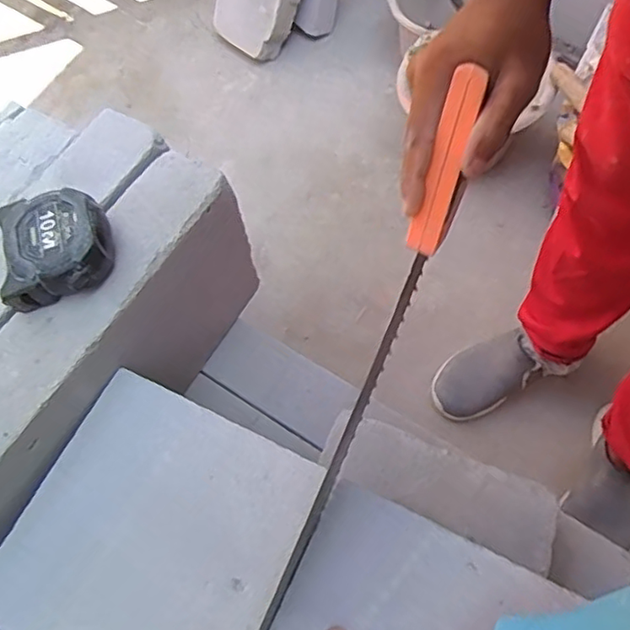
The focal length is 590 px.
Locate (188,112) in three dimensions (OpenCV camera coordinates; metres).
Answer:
(-0.289, -0.463, 1.330)

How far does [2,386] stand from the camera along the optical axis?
0.43m

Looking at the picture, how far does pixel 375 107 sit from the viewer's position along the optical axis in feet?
4.25

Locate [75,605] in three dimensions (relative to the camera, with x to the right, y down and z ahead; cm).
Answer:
(-16.6, 20.1, 41.3)

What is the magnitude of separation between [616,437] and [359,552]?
0.58 m

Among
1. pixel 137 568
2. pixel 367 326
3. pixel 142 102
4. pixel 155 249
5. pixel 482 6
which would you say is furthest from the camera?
pixel 142 102

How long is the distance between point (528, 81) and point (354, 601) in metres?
0.35

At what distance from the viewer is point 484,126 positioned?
0.36m

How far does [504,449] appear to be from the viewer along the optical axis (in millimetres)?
963

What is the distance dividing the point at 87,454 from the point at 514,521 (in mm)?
343

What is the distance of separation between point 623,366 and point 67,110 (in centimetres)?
130.3

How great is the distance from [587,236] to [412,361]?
1.303ft

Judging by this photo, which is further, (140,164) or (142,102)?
(142,102)

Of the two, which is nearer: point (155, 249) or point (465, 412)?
point (155, 249)

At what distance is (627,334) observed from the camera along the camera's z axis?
1077 millimetres

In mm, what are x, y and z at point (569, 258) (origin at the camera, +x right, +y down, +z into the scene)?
(334, -75, 787)

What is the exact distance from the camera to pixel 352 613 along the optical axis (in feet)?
1.31

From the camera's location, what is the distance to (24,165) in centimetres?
52.0

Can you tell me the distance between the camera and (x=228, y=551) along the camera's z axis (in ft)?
1.39

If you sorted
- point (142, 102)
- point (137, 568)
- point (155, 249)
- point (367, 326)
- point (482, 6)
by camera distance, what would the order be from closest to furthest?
point (482, 6) < point (137, 568) < point (155, 249) < point (367, 326) < point (142, 102)

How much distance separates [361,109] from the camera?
1.31 m

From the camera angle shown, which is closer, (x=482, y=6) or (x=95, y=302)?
(x=482, y=6)

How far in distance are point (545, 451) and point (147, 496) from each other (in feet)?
2.32
